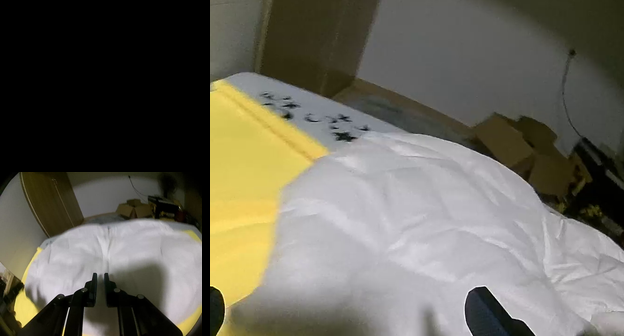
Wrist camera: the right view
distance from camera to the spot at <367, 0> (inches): 48.2
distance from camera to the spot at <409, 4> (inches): 56.3
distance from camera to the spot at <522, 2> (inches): 52.9
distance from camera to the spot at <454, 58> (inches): 61.2
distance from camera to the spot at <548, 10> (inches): 52.5
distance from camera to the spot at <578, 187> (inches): 57.6
